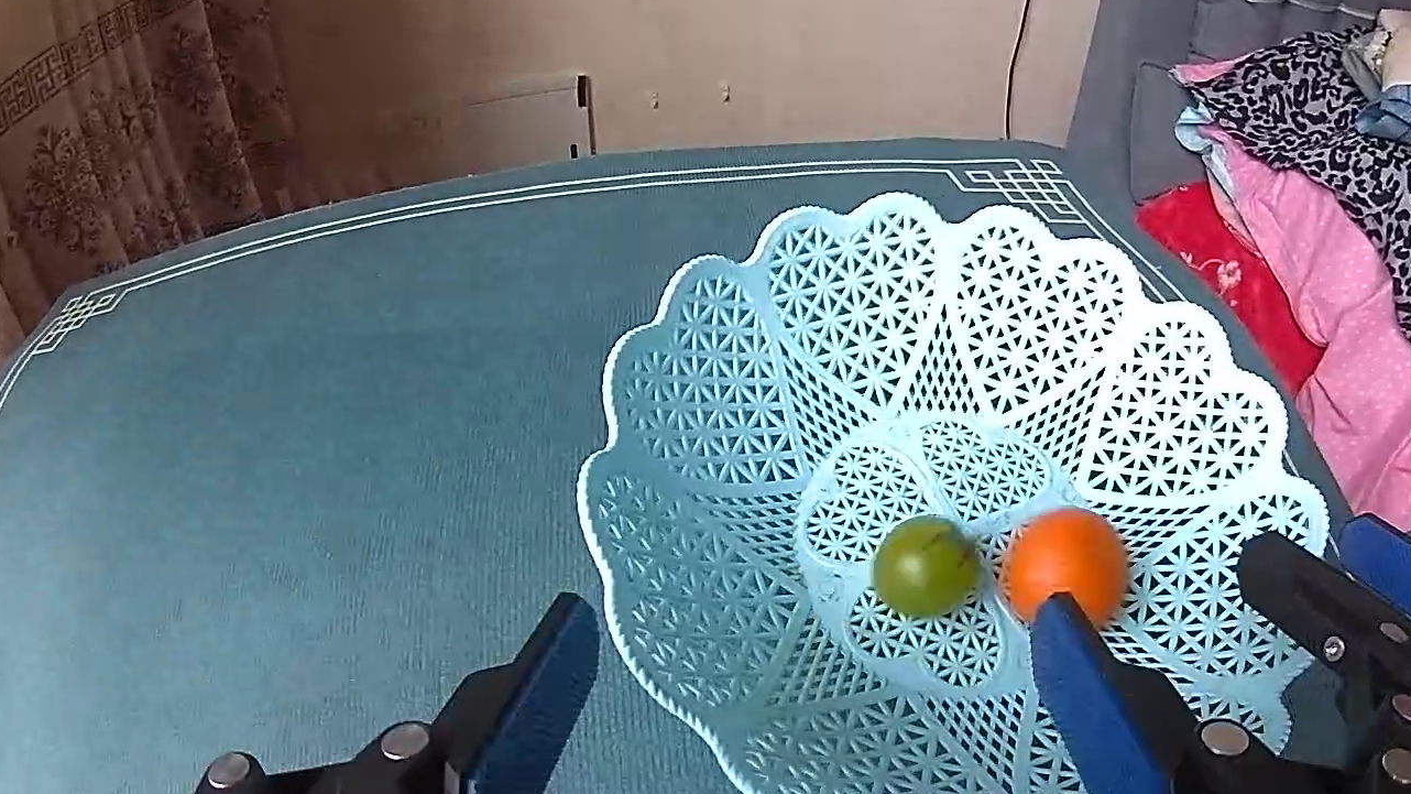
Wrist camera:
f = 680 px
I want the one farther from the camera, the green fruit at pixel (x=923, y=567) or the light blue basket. Farther: the light blue basket
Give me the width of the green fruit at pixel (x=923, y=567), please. Around 0.030 metres across.
